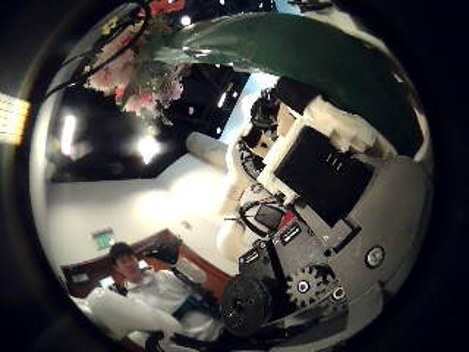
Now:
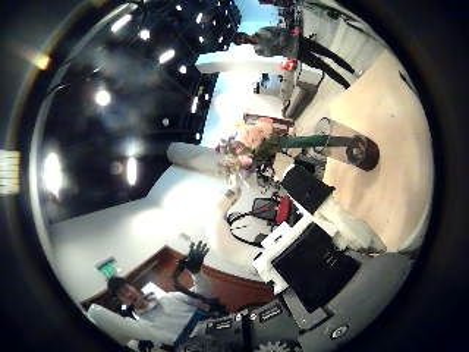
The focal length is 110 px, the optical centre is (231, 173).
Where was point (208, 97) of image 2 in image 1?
[236, 95]
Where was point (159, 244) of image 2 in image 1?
[160, 225]
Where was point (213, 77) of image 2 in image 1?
[244, 75]
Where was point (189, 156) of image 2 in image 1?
[206, 148]
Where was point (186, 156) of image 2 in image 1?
[204, 147]
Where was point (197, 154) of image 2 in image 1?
[214, 148]
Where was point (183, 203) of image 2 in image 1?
[192, 192]
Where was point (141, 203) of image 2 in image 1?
[150, 183]
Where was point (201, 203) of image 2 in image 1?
[209, 196]
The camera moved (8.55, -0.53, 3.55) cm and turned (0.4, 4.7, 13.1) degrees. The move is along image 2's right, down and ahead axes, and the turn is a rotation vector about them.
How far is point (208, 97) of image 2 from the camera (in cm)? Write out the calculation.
Same point in image 1: (236, 95)
Lens distortion: too large to triangulate
Depth ≈ 380.0 cm
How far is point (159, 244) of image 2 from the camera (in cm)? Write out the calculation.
Same point in image 1: (160, 225)
Lens distortion: too large to triangulate
Depth ≈ 127.2 cm
